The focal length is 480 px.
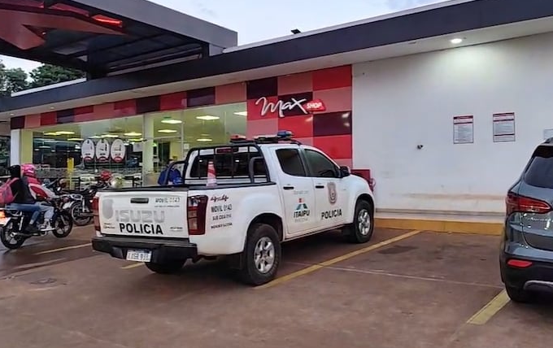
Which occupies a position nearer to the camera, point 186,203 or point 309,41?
point 186,203

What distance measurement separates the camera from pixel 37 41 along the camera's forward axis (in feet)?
44.2

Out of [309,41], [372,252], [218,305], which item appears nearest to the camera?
[218,305]

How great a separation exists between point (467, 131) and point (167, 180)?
6102 mm

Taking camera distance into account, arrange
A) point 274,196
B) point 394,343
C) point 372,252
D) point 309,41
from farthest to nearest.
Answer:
point 309,41
point 372,252
point 274,196
point 394,343

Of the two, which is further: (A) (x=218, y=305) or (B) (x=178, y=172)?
(B) (x=178, y=172)

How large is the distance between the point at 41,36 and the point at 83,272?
9.15 metres

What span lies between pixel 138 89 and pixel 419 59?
8369mm

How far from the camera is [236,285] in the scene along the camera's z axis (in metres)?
5.95

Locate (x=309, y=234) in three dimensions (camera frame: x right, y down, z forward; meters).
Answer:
(0.49, 0.90, 7.16)

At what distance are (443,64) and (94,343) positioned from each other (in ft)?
28.6

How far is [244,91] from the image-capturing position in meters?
13.2

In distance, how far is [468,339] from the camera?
13.4 ft

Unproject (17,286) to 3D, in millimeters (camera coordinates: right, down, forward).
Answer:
(-3378, 1469, 6193)

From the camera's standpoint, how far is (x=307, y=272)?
6.58 m

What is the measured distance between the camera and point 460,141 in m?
9.95

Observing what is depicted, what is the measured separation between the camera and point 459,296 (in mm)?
5350

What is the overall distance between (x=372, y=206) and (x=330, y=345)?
5.15 meters

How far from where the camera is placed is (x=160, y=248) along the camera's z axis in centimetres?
531

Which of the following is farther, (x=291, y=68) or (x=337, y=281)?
(x=291, y=68)

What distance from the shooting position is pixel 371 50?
10.0m

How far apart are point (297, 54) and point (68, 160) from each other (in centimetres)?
1279

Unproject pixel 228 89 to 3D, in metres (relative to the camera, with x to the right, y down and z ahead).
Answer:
(-1.35, -2.41, 13.52)
